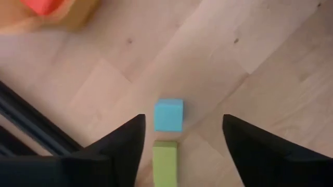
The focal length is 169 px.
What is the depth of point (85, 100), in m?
0.211
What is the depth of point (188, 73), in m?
0.194
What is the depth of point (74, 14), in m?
0.156
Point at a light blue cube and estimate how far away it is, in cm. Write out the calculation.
Pixel: (169, 114)
Opposite edges: (153, 115), (183, 115)
Apparent size = 183 - 153 = 30 px
Physical size ≈ 3.1 cm
Depth = focal length × physical size / apparent size = 169 × 3.1 / 30 = 17.5 cm
